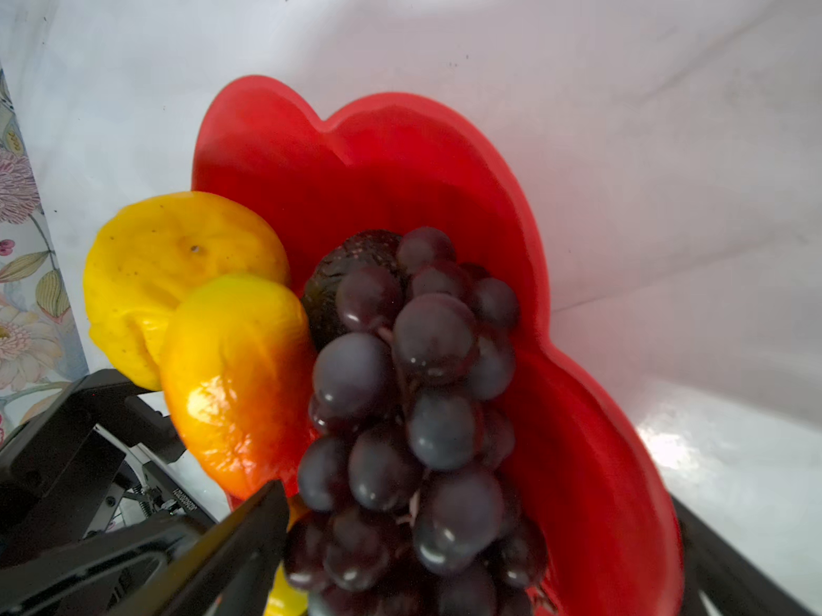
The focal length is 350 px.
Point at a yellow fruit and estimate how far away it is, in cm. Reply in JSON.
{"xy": [178, 240], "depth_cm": 11.7}
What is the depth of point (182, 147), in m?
0.23
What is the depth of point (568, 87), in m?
0.11
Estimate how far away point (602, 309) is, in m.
0.12
